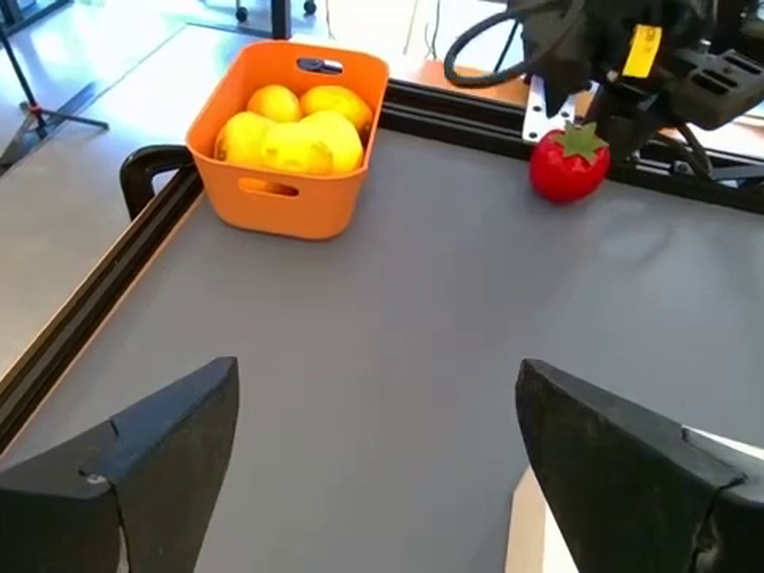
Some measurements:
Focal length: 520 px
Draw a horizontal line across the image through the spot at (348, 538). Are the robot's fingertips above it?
yes
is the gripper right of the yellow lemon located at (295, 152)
yes
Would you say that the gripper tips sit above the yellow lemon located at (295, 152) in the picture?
no
